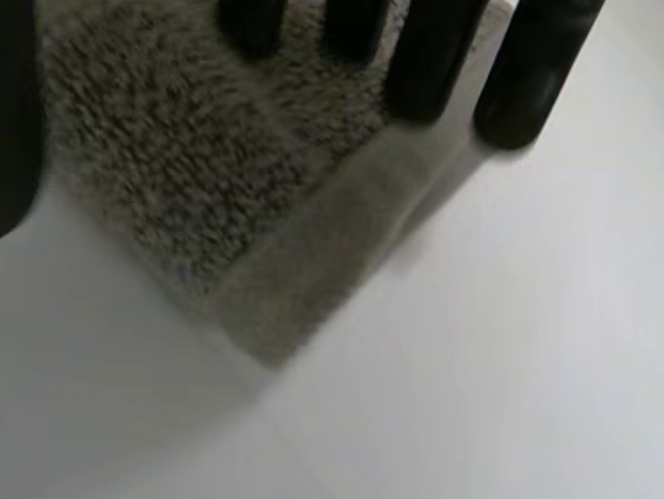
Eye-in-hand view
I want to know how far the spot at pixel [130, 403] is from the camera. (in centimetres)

I'd say 15.2 centimetres.

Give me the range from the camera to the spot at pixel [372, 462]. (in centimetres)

Somewhere near 17.8 centimetres.

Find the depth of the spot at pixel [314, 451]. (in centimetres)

Around 17.0 centimetres.

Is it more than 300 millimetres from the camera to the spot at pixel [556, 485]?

no

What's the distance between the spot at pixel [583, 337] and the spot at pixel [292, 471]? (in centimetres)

Approximately 11.5 centimetres.

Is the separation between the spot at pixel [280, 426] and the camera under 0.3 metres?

yes

